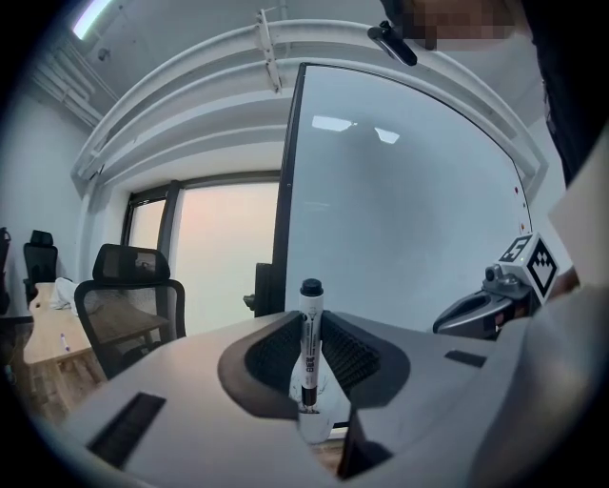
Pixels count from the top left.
> Between the point at column 306, row 354 and the point at column 290, row 173, which is nearer the lens?
The point at column 306, row 354.
> is the point at column 190, row 309 closer than 2000 mm to the camera
Yes.
> I'm trying to tell which is farther from the camera, the point at column 313, row 250 or the white marker at column 309, row 354.
The point at column 313, row 250.
> Let me know the depth of the point at column 378, row 261.
193 mm.
> Kindly provide the distance between the point at column 313, row 250 and the white marker at column 309, row 354.
124 mm.
> What's the depth of the point at column 198, row 154 in this frame?
740 mm.
> How far away does the point at column 312, row 342 sit from the point where this was shot?
98 mm.
